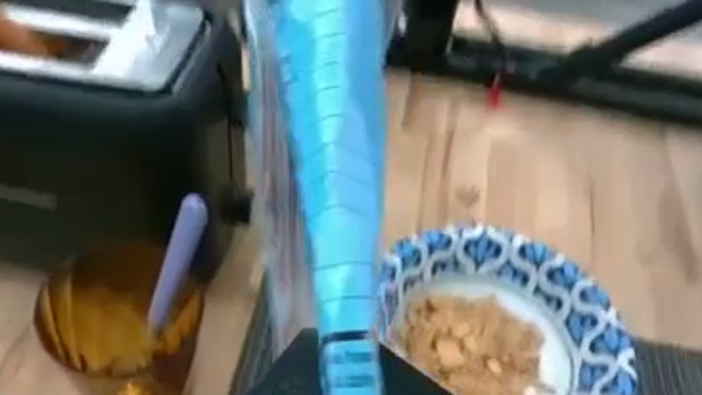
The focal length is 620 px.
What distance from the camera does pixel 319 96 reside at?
9.4 centimetres

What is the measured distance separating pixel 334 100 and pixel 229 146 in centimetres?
32.9

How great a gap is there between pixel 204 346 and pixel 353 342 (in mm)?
368

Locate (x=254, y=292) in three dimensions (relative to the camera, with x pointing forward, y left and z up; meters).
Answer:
(0.464, 0.074, -0.072)

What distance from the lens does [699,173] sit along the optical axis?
0.67 m

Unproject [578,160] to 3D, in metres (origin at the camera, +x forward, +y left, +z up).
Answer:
(0.653, -0.223, 0.036)

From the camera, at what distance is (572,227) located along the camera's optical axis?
584 millimetres

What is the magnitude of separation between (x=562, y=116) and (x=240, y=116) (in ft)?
1.36

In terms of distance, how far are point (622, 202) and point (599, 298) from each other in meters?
0.18

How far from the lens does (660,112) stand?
0.72m

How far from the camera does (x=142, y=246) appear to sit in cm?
34.7

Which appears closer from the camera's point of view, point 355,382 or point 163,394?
point 355,382

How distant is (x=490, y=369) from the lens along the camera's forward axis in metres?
0.43

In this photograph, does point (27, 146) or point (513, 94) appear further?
point (513, 94)

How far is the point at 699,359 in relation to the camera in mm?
503

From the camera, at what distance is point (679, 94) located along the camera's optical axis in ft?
2.46

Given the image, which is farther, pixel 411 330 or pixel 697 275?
pixel 697 275

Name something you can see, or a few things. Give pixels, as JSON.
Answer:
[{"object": "amber glass", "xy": [119, 328]}]
